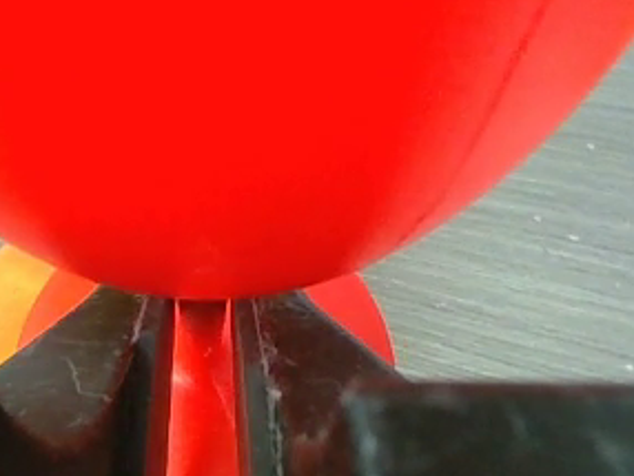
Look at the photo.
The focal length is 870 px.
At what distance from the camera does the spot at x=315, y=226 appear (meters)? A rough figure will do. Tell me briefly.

The spot at x=315, y=226 sits 0.08 m from the camera.

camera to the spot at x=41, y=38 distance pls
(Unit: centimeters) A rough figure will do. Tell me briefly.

In this image, the depth of the spot at x=41, y=38 is roughly 6 cm.

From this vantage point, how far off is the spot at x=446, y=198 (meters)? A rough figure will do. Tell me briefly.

In camera coordinates, the spot at x=446, y=198 has a depth of 0.09 m.

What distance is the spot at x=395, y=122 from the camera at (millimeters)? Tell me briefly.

Along the camera's viewing axis, the spot at x=395, y=122 is 69 mm out.

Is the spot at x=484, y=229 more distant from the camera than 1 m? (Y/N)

N

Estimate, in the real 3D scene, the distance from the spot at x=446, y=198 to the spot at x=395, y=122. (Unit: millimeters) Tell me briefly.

A string stretched from the spot at x=446, y=198 to the spot at x=395, y=122 would measure 18 mm.

